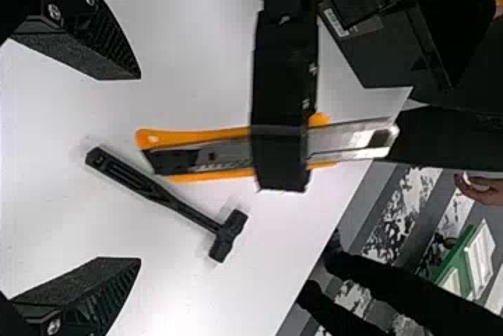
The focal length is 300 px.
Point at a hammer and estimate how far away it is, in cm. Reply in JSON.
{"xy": [99, 160], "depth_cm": 30.1}
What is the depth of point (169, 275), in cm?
37.2
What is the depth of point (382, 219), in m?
1.943
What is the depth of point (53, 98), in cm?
28.4
